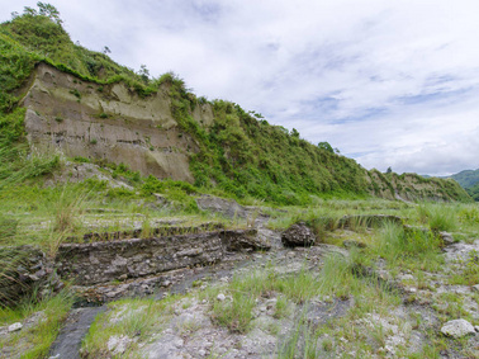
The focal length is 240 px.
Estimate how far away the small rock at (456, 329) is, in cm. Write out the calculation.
Edges: (441, 332), (472, 324)
True span ≈ 34.3 cm
Span in the image = √((472 − 441)² + (332 − 324)²) = 32 px
Distance from the camera = focal length × true span / span in the image = 240 × 34.3 / 32 = 257.2 cm
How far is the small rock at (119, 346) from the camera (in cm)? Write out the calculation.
Edges: (106, 342), (131, 342)
True span ≈ 25.7 cm
Span in the image = 131 − 106 = 25 px
Distance from the camera = focal length × true span / span in the image = 240 × 25.7 / 25 = 246.7 cm
